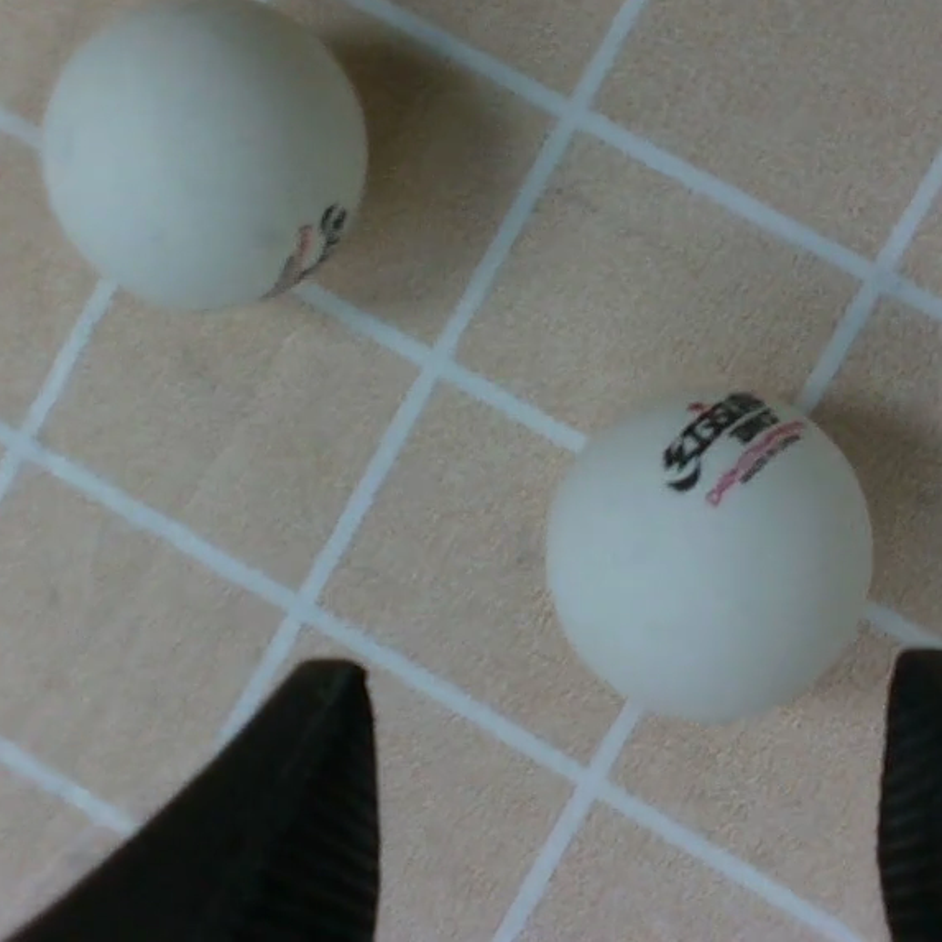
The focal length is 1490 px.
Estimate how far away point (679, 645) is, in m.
0.17
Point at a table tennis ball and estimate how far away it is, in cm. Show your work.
Pixel: (706, 517)
Edge pixels: (554, 603), (867, 511)
Size in pixels = √((867 − 554)² + (603 − 511)²) = 326 px
Physical size ≈ 3.8 cm
Depth = focal length × physical size ÷ size in pixels = 1490 × 3.8 ÷ 326 = 17.4 cm
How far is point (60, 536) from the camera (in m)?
0.22
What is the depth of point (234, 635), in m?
0.21
